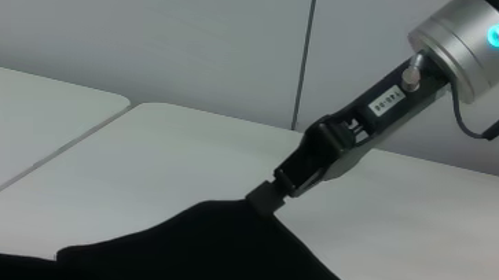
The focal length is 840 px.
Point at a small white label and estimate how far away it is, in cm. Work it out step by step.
Pixel: (386, 102)
Opposite edges: (372, 112), (400, 90)
Size in the image = sqrt((400 - 372)^2 + (112 - 90)^2) = 36 px
True size ≈ 2.2 cm
Distance from the camera = focal length * true size / size in the image = 840 * 2.2 / 36 = 51.3 cm
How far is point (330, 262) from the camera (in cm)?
57.8
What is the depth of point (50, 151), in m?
0.723
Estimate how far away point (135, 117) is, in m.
0.841
